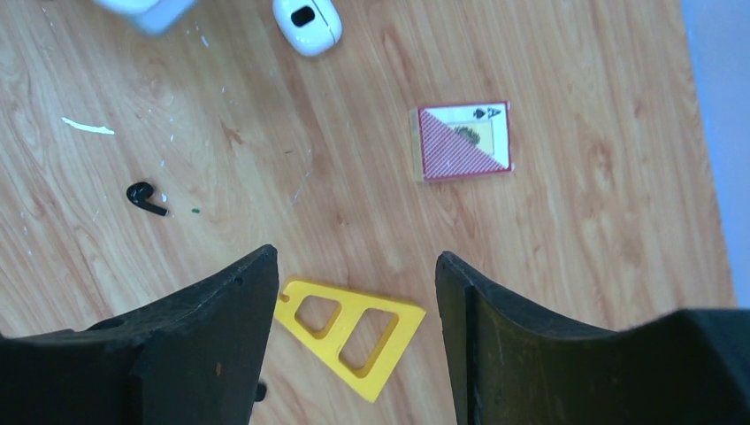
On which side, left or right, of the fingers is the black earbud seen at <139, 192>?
Left
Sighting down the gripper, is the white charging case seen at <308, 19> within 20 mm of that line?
Nope
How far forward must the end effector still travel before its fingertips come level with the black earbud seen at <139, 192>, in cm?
10.7 cm
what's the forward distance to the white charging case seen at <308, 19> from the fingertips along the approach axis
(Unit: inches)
8.5 in
